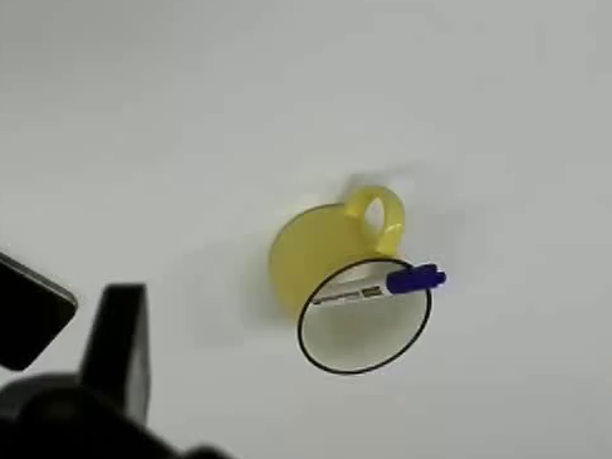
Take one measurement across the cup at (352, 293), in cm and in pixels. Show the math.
True span: about 12.1 cm
Edge pixels: (324, 205), (376, 368)
Span in the image = sqrt((376 - 324)^2 + (368 - 205)^2) = 171 px
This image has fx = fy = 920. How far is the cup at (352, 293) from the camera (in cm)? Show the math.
Depth = focal length * true span / span in the image = 920 * 12.1 / 171 = 65.1 cm
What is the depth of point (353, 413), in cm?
79.2
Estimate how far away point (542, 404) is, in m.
0.851
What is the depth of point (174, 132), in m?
0.617
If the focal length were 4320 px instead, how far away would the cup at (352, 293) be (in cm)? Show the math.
Depth = focal length * true span / span in the image = 4320 * 12.1 / 171 = 305.7 cm
